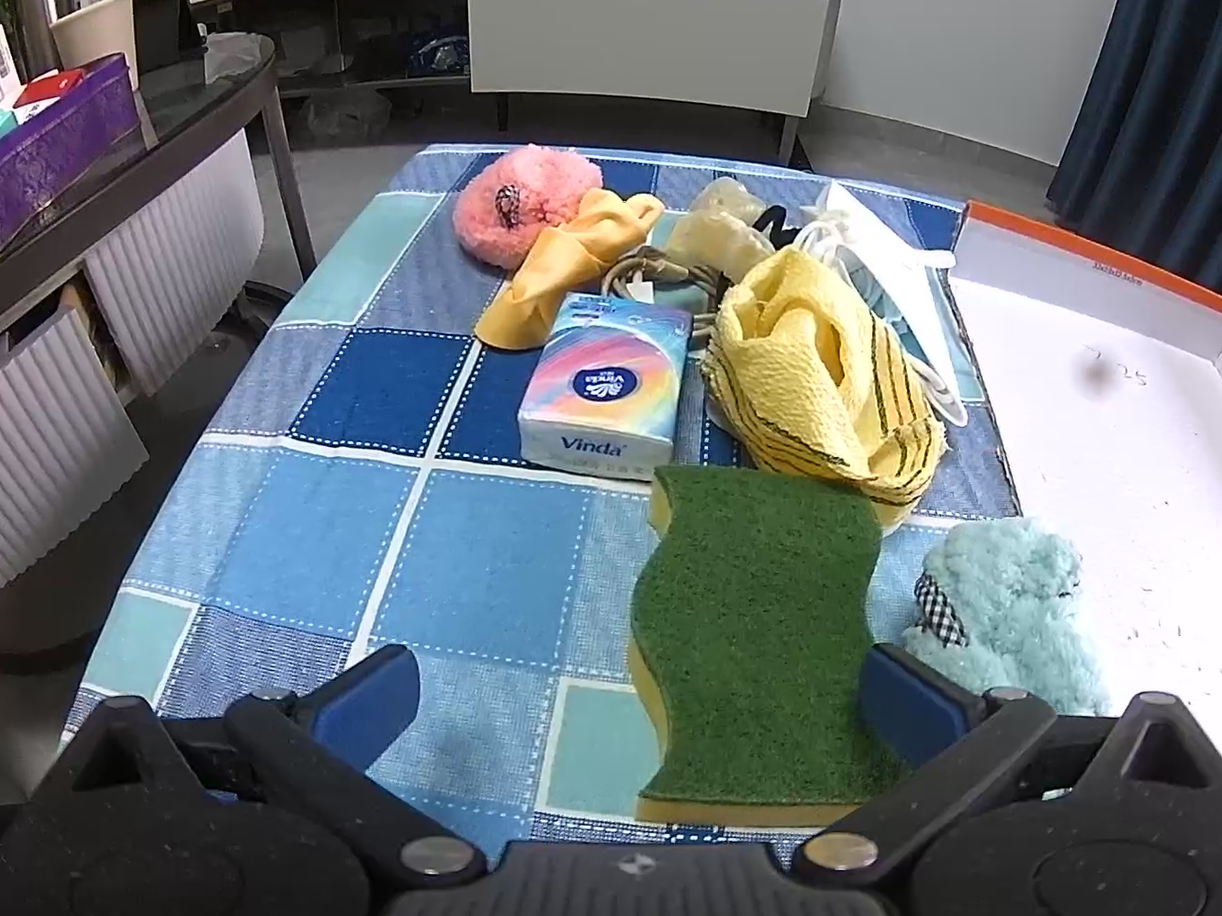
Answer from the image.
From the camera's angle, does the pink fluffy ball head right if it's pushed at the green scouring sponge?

yes

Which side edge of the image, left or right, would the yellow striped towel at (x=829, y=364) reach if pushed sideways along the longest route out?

left

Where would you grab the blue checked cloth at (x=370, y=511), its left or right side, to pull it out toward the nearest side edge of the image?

left

